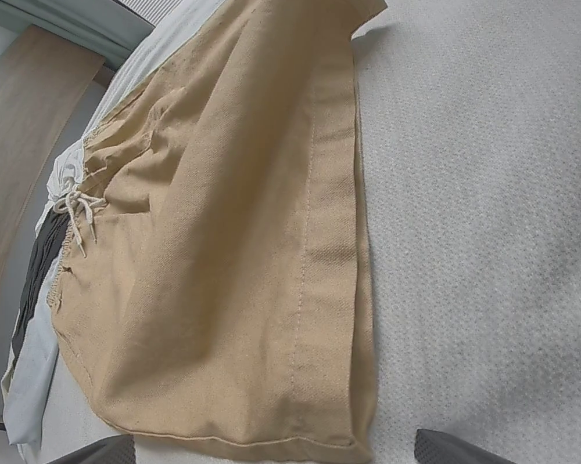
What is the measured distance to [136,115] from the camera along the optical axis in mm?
332

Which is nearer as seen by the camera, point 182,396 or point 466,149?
point 466,149

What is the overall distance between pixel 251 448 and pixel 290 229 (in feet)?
0.294

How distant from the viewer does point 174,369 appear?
12.8cm

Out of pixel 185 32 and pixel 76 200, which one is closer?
pixel 76 200

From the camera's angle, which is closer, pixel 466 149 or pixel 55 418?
pixel 466 149

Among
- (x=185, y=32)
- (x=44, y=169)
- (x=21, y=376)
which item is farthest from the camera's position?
(x=44, y=169)

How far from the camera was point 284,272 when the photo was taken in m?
0.120

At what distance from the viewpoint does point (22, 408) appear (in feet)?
0.941

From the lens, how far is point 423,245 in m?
0.092

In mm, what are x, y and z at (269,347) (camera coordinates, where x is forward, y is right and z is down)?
(111, -8, 45)

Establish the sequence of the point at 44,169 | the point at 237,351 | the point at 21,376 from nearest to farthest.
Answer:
the point at 237,351 < the point at 21,376 < the point at 44,169

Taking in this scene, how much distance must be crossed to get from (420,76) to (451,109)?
0.086ft

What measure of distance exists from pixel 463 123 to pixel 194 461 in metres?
0.180

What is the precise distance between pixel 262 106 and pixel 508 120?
9.8 centimetres

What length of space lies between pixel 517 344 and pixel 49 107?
4.566ft

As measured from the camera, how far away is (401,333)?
8.4 centimetres

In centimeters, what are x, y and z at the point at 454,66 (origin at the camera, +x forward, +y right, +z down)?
(11.0, 6.6, -7.0)

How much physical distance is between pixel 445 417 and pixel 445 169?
3.04 inches

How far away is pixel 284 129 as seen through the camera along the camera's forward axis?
14.1cm

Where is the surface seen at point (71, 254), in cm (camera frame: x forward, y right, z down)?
(33.5, -28.3, 2.0)

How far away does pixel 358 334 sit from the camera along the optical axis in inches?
3.63

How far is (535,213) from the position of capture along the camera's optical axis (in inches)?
2.85
